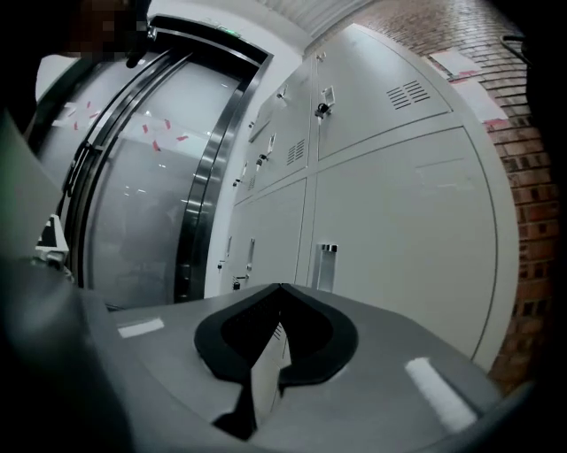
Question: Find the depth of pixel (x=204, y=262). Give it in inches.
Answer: 24.3 inches

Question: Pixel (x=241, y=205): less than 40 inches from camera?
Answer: yes

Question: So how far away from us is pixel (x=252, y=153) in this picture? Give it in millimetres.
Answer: 669 millimetres

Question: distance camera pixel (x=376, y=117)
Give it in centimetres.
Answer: 18.1 centimetres

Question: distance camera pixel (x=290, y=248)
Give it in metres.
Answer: 0.300 metres

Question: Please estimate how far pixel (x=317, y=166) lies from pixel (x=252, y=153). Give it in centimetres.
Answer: 52.7 centimetres

